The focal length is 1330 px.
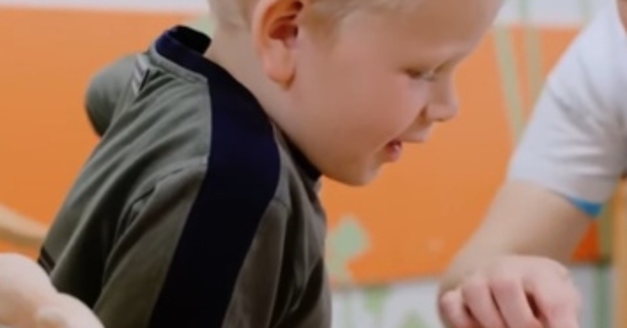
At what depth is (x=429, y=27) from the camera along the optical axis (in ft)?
2.39

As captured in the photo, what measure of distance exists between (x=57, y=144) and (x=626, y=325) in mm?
1046

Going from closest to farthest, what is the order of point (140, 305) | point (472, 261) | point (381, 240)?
point (140, 305) → point (472, 261) → point (381, 240)

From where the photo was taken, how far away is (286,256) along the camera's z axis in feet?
2.29

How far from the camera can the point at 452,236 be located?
203 centimetres

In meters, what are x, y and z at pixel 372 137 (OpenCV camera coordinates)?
(0.03, -0.02, 0.76)

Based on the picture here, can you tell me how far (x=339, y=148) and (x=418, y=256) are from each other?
125 cm

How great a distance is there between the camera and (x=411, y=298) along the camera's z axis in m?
2.01

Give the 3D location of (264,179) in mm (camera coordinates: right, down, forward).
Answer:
(-24, 8, 659)

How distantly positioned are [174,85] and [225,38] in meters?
0.06

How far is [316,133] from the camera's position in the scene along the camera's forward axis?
2.47 ft

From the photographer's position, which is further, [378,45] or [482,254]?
[482,254]

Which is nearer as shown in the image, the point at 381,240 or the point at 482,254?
the point at 482,254

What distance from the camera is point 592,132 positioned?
142 cm

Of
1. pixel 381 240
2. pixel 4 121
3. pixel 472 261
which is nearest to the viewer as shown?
pixel 472 261

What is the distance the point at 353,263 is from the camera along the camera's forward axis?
1.92m

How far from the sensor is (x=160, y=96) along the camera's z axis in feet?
2.42

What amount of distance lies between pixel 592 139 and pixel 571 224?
95 millimetres

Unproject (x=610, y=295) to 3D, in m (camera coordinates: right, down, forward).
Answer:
(0.52, 0.23, 2.29)

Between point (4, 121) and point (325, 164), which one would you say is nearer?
point (325, 164)

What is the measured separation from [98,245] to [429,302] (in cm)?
137

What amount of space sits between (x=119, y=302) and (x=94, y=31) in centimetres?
109

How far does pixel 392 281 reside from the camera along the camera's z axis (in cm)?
197
